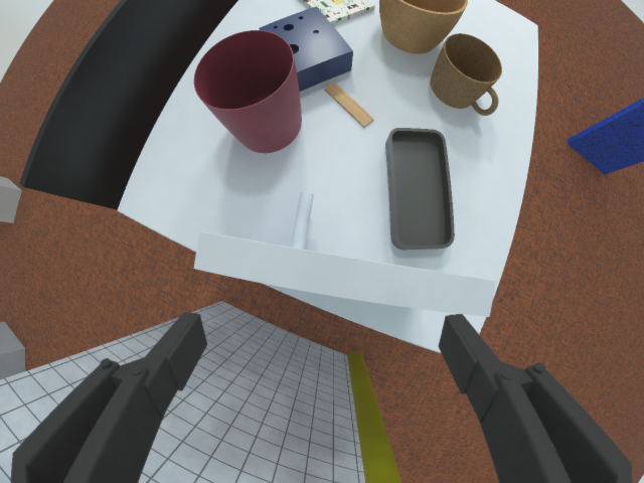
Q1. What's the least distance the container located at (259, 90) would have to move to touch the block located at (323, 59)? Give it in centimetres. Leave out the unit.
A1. 0.7

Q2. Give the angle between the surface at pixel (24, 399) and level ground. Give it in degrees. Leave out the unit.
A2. 90

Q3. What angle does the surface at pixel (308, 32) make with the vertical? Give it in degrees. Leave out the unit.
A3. 89

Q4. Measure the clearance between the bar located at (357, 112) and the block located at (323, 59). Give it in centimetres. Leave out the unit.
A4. 1.1

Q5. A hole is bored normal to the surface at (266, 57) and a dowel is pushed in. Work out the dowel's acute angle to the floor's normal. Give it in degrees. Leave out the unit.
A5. 88

